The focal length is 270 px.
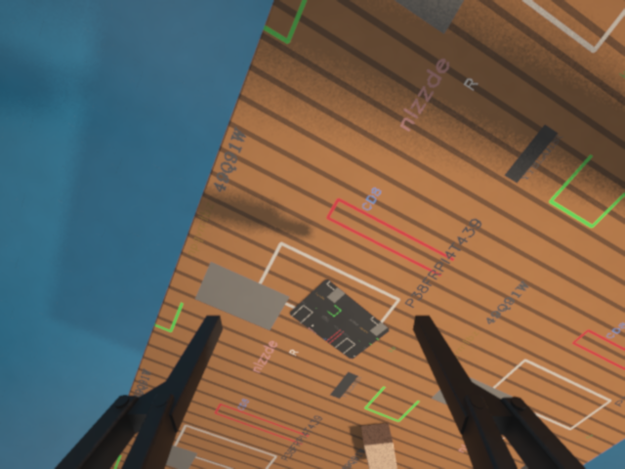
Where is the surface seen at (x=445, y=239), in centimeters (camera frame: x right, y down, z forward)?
(11.2, 0.5, 22.7)

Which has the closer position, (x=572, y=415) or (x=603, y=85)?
(x=603, y=85)

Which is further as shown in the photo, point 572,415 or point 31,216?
point 31,216

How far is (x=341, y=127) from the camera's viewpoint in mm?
196

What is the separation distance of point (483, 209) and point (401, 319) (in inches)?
4.83

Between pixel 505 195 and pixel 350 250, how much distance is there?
0.423ft

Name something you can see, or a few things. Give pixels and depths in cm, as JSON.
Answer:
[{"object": "box", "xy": [379, 447], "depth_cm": 29.9}, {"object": "card", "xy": [339, 319], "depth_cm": 26.1}]

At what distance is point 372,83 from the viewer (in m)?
0.18

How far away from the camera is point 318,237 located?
0.753ft

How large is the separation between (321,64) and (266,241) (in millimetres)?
139

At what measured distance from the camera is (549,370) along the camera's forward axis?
279 mm

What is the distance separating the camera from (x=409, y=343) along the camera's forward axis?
0.27 m

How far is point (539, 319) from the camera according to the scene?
0.26 m

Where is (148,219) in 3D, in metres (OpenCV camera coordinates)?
(-0.613, -0.057, 1.009)

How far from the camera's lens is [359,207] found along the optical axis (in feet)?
0.72

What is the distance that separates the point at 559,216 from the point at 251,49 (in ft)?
2.87

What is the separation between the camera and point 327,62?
0.593 feet

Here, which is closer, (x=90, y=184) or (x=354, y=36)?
(x=354, y=36)
